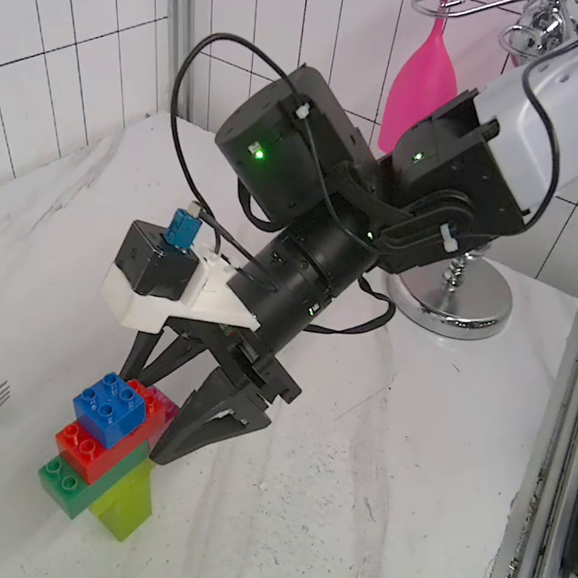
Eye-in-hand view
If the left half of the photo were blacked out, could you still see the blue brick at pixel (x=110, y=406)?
no

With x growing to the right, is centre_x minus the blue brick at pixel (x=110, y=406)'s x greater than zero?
yes

